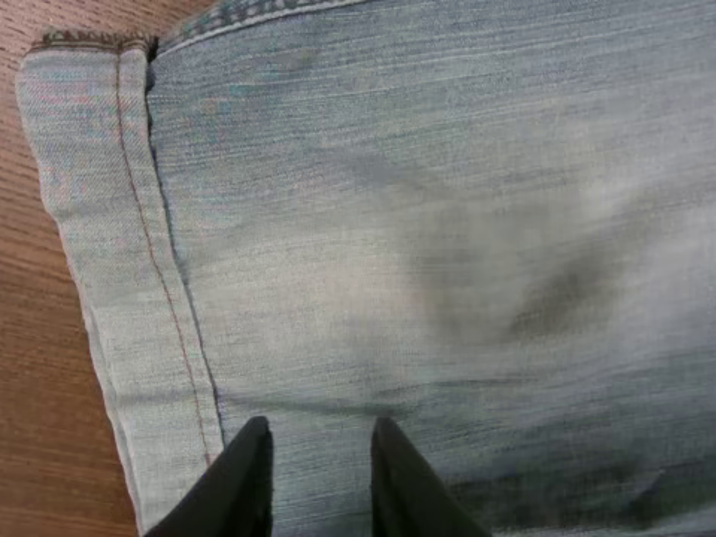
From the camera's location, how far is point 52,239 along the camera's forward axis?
14.9 cm

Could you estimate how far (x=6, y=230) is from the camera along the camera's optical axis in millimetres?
145

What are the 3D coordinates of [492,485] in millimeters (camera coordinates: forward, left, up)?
(197, -54, -87)

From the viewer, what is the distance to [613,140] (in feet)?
0.574

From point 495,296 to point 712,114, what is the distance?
0.100m

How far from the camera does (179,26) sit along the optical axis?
0.142 metres

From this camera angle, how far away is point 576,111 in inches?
6.70

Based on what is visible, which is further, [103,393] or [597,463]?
[597,463]

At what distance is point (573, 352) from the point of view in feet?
0.618

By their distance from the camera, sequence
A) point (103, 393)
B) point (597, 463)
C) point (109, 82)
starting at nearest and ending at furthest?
point (109, 82), point (103, 393), point (597, 463)

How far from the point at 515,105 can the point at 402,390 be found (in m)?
0.107

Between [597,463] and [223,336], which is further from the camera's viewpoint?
[597,463]

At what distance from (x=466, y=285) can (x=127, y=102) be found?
127 mm

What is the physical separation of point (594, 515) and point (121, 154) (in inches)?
9.03

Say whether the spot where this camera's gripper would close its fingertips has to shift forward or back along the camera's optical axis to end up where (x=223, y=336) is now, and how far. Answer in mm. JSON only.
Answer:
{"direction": "forward", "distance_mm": 71}

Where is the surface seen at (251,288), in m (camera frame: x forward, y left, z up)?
(0.164, 0.037, -0.007)

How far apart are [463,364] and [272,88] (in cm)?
11.7

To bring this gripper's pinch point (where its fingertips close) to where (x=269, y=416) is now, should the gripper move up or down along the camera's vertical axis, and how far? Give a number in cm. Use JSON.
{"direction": "down", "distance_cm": 2.0}

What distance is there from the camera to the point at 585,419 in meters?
0.196

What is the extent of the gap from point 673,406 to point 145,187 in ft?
0.714

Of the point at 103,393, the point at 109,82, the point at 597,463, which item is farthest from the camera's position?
the point at 597,463

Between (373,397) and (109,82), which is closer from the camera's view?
(109,82)

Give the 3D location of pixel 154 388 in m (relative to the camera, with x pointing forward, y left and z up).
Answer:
(0.165, 0.072, -0.042)

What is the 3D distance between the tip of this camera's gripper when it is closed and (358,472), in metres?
0.100

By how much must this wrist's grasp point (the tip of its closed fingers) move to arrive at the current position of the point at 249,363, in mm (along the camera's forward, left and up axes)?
(75, 31, 0)

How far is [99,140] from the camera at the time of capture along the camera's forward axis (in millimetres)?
145

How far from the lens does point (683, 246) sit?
0.189 meters
